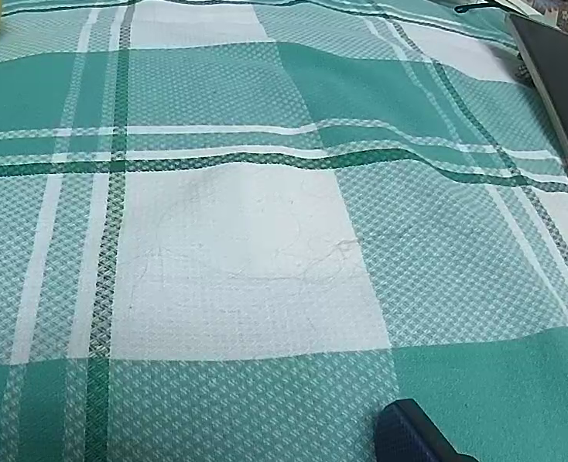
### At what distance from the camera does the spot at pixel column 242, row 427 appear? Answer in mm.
107

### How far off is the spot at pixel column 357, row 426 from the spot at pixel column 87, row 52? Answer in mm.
216

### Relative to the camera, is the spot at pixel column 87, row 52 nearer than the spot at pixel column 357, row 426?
no

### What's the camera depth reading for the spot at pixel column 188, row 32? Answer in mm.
248

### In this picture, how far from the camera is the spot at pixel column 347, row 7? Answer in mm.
316

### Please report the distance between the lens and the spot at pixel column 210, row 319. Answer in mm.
126

